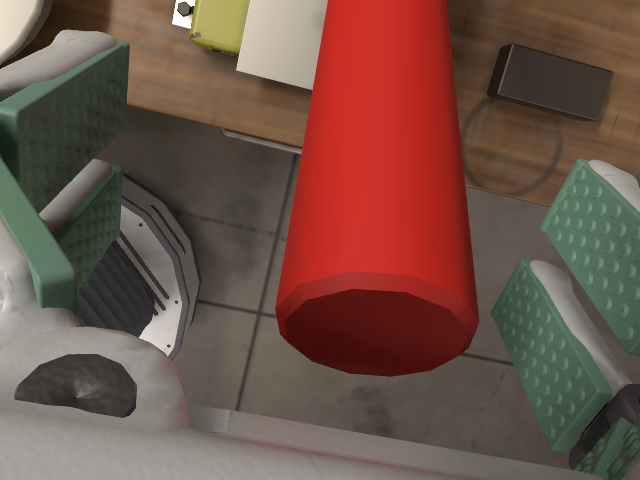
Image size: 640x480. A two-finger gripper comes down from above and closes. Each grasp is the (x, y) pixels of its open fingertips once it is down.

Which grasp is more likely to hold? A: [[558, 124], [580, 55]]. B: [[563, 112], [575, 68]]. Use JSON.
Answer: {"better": "A", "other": "too_narrow"}

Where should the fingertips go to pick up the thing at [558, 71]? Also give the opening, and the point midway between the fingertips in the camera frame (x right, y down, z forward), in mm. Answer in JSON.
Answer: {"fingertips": [[533, 120], [556, 48]], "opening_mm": 72, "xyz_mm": [229, -158, 534]}

